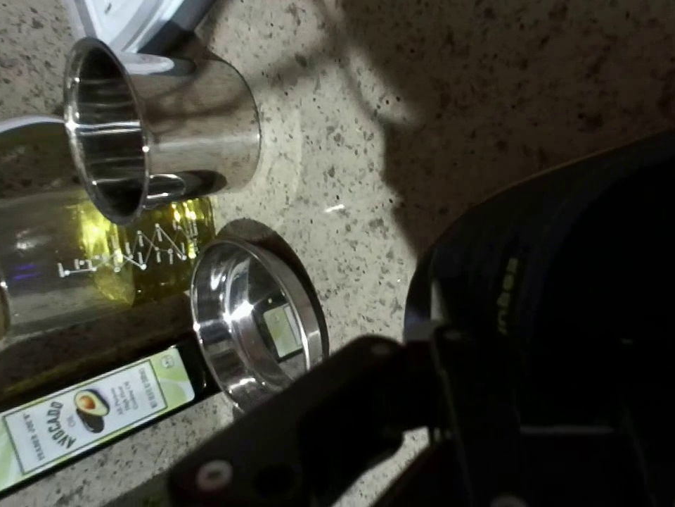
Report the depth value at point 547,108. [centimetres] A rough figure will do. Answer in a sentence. The z-distance from the camera to point 547,108 is 20 cm.
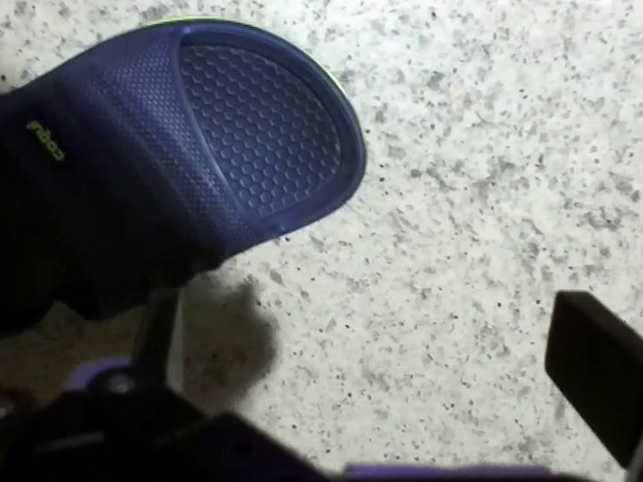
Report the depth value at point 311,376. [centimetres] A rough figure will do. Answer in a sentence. The z-distance from the camera to point 311,376 is 40 cm.
